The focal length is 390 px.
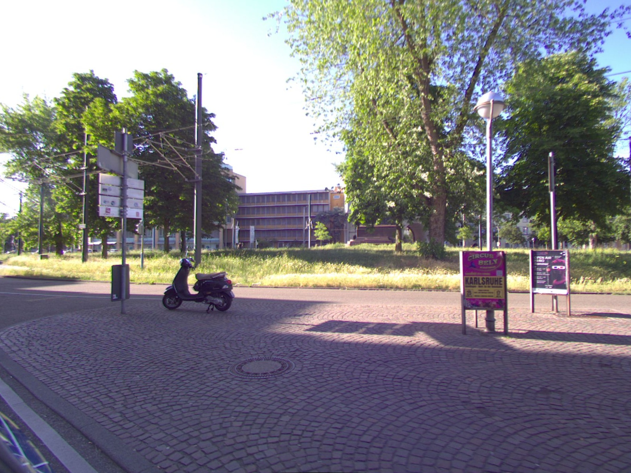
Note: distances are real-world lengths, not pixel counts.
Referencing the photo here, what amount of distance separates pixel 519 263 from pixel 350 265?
9388 mm

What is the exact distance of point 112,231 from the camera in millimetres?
33750

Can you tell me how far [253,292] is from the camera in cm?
1411

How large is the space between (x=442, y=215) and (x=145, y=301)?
48.9ft

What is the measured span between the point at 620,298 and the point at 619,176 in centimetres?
1616

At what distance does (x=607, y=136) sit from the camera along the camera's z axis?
77.3ft

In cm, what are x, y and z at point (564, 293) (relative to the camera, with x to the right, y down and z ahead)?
(485, 109, 759)

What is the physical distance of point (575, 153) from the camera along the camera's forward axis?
25170 mm

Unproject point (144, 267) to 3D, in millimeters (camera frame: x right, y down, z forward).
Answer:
(-10580, 1836, 24444)

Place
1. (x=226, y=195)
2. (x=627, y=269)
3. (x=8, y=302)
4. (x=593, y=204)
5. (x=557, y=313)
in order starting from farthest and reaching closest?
(x=226, y=195) → (x=593, y=204) → (x=627, y=269) → (x=8, y=302) → (x=557, y=313)

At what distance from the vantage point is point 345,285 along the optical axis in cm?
1449

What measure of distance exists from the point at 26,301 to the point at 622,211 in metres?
32.7

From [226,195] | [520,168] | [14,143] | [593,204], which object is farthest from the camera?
[14,143]

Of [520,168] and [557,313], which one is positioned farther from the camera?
[520,168]

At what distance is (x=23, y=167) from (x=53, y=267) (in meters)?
13.2

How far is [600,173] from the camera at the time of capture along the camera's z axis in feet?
78.9

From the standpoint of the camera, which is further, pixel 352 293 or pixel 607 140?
pixel 607 140

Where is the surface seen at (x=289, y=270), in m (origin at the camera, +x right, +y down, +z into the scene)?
(-1.33, 1.71, 20.17)

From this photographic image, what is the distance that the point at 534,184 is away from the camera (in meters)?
27.1

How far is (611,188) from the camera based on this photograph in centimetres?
2280

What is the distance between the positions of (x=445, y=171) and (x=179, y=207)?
17.3 m

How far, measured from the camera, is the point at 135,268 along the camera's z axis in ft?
78.7

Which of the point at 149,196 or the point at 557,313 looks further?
the point at 149,196
